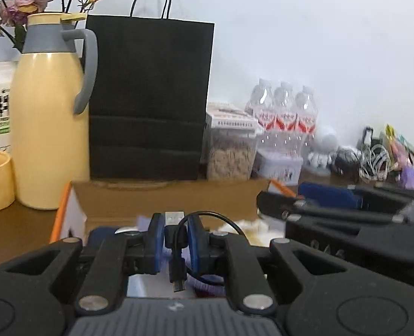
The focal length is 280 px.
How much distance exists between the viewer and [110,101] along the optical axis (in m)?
0.513

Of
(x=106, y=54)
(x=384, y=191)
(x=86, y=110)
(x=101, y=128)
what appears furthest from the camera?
(x=101, y=128)

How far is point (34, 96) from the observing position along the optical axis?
0.339 meters

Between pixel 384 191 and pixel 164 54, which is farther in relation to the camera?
pixel 164 54

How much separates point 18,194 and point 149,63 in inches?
13.46

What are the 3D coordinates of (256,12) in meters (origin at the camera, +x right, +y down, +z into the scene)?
(0.131, -0.375, 0.606)

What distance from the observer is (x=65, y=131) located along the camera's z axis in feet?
1.248

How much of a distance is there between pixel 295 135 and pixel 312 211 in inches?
22.59

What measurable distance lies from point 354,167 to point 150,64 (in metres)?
0.615

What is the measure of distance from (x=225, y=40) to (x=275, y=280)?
63.1 centimetres

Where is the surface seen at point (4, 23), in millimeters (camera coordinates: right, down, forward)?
(-403, -290, 400)

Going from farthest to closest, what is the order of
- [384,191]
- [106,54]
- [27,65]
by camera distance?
[106,54], [27,65], [384,191]

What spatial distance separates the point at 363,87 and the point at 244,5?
451 millimetres

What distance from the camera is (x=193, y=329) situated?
0.172ft

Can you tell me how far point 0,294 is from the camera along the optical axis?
0.050 m

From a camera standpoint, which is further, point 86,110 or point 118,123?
point 118,123

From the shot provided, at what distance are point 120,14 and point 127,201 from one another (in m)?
0.422

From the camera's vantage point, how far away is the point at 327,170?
753mm

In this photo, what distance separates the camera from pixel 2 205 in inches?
14.54

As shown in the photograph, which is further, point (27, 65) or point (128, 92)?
point (128, 92)

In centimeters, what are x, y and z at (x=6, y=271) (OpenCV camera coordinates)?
(-5.8, 3.2, 6.3)

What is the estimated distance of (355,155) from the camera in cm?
73.0

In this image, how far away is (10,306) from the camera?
4.7cm
